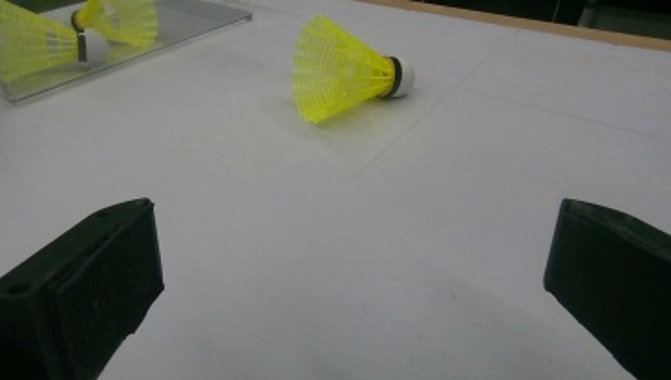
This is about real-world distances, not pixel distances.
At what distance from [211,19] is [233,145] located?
21.5cm

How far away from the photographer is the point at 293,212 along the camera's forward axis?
0.198 metres

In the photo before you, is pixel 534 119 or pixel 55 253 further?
pixel 534 119

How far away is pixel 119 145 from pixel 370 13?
0.304 meters

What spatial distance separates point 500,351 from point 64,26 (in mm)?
354

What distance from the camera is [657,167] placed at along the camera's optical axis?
0.224 meters

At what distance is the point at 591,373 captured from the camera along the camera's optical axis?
13.6 cm

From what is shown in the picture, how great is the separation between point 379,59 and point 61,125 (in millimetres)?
221

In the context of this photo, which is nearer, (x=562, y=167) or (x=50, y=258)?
(x=50, y=258)

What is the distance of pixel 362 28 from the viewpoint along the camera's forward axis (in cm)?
40.2

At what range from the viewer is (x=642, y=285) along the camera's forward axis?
70 mm

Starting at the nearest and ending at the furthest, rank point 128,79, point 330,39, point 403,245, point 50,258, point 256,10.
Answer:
1. point 50,258
2. point 403,245
3. point 330,39
4. point 128,79
5. point 256,10

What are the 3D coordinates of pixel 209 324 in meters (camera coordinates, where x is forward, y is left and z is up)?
(0.150, 0.049, -0.052)

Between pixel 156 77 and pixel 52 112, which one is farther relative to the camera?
pixel 156 77

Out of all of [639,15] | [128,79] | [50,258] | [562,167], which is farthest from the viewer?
[639,15]

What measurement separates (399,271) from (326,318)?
38 mm

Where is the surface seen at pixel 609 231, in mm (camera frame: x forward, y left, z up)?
(76, -51, -8)

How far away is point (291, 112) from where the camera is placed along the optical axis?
0.274m

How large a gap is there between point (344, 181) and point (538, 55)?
9.15 inches

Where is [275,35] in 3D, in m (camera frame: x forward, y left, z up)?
(0.388, 0.059, 0.150)

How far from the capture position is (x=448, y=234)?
0.186 meters

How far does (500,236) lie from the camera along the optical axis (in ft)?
0.606

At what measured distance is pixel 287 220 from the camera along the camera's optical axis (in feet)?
0.636
